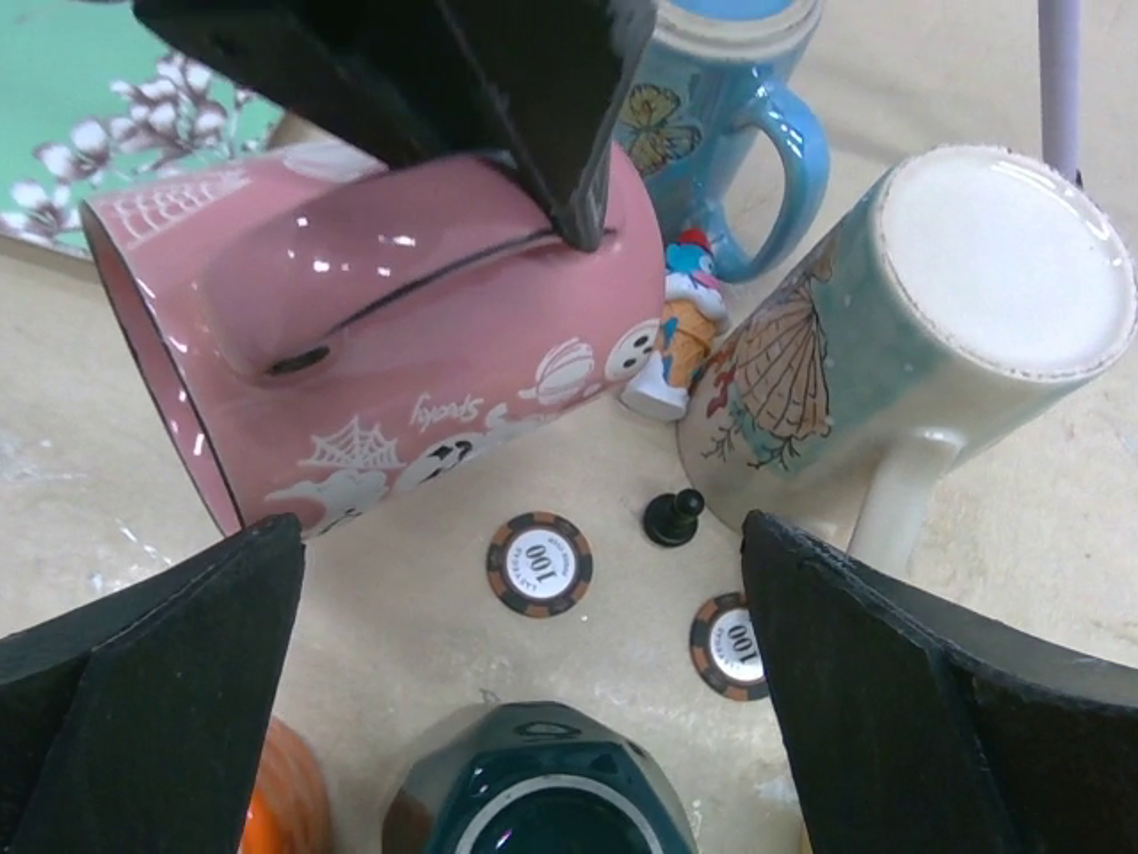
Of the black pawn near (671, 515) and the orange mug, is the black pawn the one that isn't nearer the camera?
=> yes
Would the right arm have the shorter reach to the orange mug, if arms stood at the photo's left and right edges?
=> no
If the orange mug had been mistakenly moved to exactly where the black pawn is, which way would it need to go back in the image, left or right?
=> left
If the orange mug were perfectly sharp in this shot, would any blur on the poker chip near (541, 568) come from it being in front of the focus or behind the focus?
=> behind the focus
